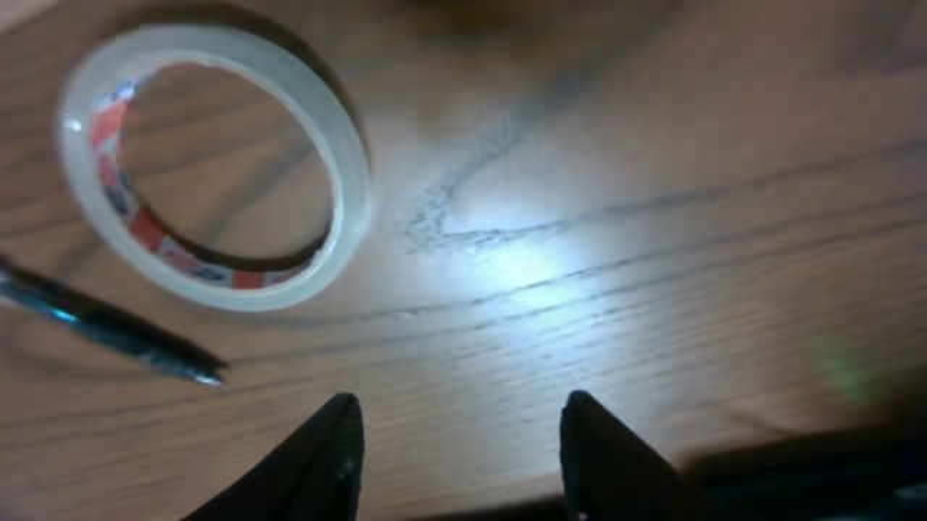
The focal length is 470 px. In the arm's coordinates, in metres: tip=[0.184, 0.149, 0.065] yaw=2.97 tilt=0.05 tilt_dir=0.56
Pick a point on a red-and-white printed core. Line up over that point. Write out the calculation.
Red-and-white printed core: pixel (212, 172)
Spot straight below the gripper: (469, 254)
Gap right in the picture ~ -0.087 m
Gap up in the picture ~ 0.029 m
Picture right, in the arm's axes = (cos(yaw), sin(yaw)) = (cos(2.97), sin(2.97)) = (-0.985, 0.171)
Picture up, in the arm's axes = (-sin(yaw), cos(yaw)) = (-0.171, -0.985)
Move = gap right * picture right + gap up * picture up = -0.087 * (-0.985, 0.171) + 0.029 * (-0.171, -0.985) = (0.081, -0.043) m
New position = tip + move = (0.184, 0.149) + (0.081, -0.043) = (0.265, 0.106) m
Distance to move = sqrt(0.081**2 + (-0.043)**2) = 0.092 m
Lined up before the move (within 0.02 m)? 0.092 >= 0.02, so no
